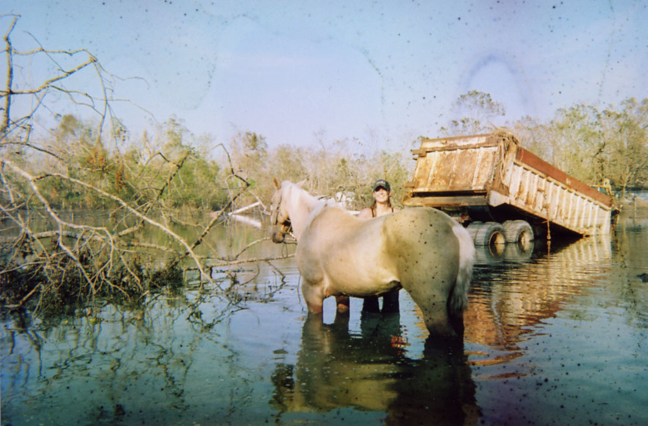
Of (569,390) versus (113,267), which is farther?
(113,267)

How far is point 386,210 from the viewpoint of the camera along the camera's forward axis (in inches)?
230

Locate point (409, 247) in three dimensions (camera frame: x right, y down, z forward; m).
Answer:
(0.81, 0.33, 4.34)

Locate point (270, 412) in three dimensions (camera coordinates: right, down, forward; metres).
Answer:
(-0.39, 1.47, 3.36)

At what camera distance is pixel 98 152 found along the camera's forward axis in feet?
20.7

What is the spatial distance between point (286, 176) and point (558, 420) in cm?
2688

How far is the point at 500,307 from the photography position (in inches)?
255

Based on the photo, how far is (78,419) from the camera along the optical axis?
3283 millimetres

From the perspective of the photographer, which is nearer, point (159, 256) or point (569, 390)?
point (569, 390)

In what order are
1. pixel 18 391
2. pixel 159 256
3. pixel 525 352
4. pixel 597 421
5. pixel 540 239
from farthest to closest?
pixel 540 239
pixel 159 256
pixel 525 352
pixel 18 391
pixel 597 421

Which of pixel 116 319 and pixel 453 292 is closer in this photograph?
pixel 453 292

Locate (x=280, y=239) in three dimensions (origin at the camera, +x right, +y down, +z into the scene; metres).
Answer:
(-0.57, 0.35, 6.06)

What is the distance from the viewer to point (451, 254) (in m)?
4.32

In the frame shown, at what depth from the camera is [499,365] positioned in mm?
4188

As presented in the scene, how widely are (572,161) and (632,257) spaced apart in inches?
726

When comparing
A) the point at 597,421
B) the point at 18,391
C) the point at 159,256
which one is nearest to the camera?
the point at 597,421

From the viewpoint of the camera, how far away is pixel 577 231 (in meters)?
16.1

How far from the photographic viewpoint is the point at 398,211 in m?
4.69

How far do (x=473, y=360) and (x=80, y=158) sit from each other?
6381mm

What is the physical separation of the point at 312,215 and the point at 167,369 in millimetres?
2278

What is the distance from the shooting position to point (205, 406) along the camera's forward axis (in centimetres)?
348

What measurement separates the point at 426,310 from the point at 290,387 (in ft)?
4.86

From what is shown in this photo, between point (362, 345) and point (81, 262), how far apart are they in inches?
209
